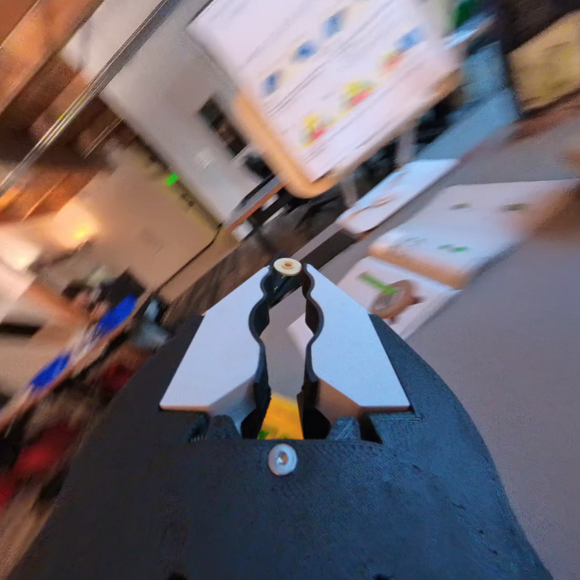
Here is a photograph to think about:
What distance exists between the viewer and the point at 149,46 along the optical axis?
3296mm

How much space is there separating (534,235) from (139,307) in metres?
2.387

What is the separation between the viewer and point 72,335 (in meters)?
1.950

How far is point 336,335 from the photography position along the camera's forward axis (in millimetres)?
86

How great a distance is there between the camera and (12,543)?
6.507ft

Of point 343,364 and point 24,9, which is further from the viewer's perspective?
point 24,9

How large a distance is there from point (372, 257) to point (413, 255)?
87 mm

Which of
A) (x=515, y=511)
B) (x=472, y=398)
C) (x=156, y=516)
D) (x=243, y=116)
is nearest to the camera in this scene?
(x=156, y=516)

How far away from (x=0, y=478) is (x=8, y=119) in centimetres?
463.9

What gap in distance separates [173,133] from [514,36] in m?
4.557

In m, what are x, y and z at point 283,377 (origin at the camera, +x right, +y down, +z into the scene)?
(-0.010, 0.128, 0.357)

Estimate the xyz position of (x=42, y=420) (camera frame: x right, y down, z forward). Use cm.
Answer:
(-298.6, 157.4, 293.9)

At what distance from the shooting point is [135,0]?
3108mm

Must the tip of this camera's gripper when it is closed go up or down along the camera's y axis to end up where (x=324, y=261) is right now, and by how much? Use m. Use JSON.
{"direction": "up", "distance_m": 0.048}

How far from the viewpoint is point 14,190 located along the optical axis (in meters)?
4.620

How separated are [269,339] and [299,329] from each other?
7.0 centimetres

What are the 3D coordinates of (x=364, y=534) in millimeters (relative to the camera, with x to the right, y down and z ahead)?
(12, 41, 41)

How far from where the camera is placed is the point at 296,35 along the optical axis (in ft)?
1.334

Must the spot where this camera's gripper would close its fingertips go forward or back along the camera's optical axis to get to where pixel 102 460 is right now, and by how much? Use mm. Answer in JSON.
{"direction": "back", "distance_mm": 99}

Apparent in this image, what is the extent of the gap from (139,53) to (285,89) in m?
4.539

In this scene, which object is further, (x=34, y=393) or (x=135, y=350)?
(x=135, y=350)

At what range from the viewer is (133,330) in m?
2.097

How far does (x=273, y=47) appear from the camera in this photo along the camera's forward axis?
413 mm

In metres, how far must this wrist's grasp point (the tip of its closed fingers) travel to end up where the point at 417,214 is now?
0.376

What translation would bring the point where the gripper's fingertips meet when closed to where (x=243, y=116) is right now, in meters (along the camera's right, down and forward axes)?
(-0.083, -0.300, 0.287)

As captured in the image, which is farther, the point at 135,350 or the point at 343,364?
the point at 135,350

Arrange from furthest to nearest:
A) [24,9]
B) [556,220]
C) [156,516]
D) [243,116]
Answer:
1. [24,9]
2. [243,116]
3. [556,220]
4. [156,516]
